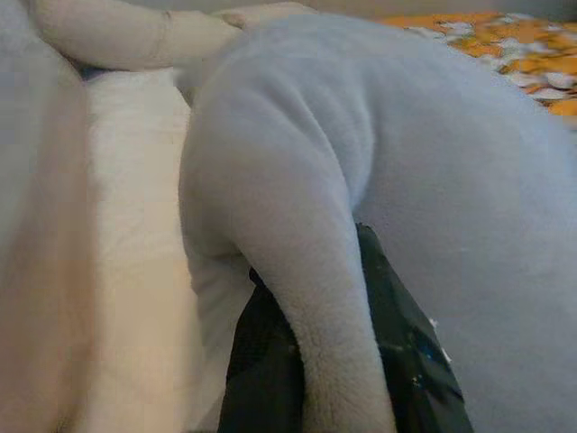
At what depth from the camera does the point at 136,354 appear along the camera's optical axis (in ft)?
1.015

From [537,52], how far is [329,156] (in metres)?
1.188

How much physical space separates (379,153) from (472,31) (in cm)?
134.1

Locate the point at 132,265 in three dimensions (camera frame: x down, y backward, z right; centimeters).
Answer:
(5.0, -39.1, -17.4)

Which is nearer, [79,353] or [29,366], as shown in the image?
[29,366]

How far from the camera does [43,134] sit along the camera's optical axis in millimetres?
490

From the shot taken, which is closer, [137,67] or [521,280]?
[521,280]

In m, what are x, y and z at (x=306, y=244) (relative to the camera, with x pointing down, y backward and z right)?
(0.005, -0.064, 0.002)

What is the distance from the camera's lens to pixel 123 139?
0.624 metres

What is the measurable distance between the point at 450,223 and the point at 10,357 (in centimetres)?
29.2

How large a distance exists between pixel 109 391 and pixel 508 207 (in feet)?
1.009

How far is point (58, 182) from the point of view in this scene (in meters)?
0.450

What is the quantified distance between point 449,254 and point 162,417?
260 mm

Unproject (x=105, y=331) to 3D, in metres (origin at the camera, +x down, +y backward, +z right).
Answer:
(0.102, -0.328, -0.171)

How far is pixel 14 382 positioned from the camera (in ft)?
0.775

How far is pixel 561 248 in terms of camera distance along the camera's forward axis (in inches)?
3.95

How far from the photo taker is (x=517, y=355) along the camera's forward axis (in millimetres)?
88

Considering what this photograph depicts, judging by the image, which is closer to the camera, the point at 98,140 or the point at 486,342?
the point at 486,342

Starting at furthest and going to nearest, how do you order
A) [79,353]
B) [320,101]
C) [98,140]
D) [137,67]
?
[137,67], [98,140], [79,353], [320,101]

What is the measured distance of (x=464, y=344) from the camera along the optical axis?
0.088 meters

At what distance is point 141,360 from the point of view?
30.6 centimetres

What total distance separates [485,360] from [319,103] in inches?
3.05

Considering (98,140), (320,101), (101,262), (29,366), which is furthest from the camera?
(98,140)
